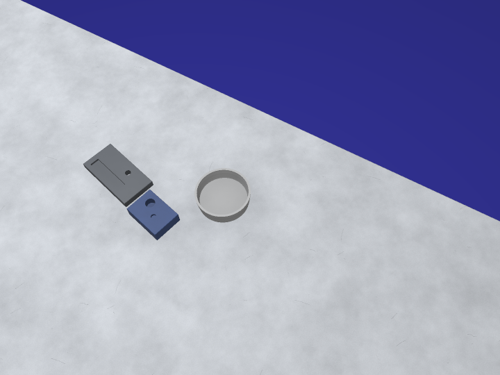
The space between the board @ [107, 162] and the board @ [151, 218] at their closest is 12 mm.
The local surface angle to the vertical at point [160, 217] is 90°.
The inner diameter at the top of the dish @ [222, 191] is 74 mm.
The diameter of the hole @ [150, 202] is 15 mm.
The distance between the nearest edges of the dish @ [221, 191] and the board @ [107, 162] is 71 mm.
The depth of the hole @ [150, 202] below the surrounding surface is 12 mm.
